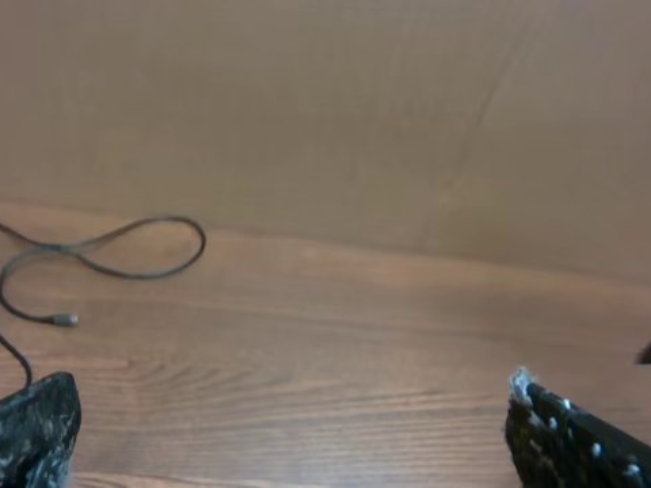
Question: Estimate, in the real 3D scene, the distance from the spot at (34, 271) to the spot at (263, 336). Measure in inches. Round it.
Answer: 12 in

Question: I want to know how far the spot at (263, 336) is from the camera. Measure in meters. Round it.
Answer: 0.55 m

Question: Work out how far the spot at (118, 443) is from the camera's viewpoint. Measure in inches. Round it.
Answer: 16 in

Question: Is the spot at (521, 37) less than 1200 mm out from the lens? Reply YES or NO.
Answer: YES

